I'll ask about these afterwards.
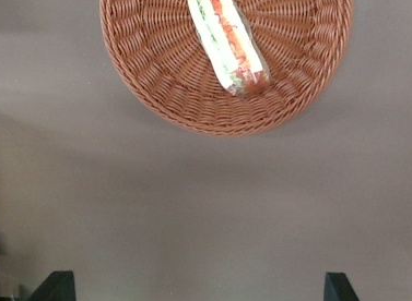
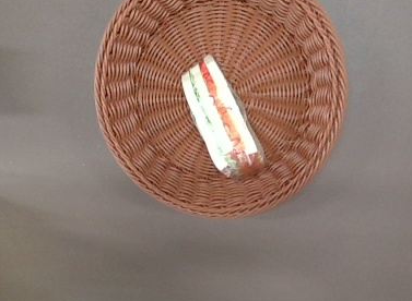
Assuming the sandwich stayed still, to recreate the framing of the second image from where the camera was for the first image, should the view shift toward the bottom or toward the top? Toward the top.
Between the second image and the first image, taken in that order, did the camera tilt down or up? Down.
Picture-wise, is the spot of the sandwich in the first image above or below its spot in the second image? Above.
